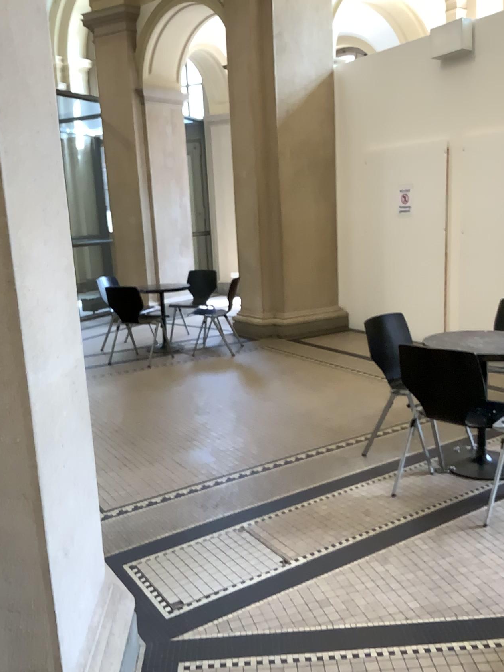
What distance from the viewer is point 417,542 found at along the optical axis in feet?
9.23

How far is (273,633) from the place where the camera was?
2264 millimetres

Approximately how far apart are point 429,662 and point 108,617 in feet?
3.43

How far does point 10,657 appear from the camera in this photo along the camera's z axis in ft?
5.22

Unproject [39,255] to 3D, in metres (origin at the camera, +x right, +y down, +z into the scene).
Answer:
(-0.54, -0.20, 1.64)

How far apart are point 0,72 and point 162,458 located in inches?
114

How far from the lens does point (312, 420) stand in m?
4.50

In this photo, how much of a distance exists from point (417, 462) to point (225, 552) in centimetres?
138

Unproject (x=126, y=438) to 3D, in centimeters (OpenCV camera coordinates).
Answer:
(-85, 70, 439)

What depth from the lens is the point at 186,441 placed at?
4.26 meters

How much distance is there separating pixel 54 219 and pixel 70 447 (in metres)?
0.64

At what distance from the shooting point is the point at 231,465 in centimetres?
381

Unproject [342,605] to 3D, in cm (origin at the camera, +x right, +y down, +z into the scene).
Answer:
(34, 101, 239)

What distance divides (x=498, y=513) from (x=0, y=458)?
95.3 inches

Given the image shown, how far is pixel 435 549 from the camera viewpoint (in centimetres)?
275

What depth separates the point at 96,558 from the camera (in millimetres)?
2037

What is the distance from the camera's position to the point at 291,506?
323 cm

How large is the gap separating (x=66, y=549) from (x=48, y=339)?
57cm
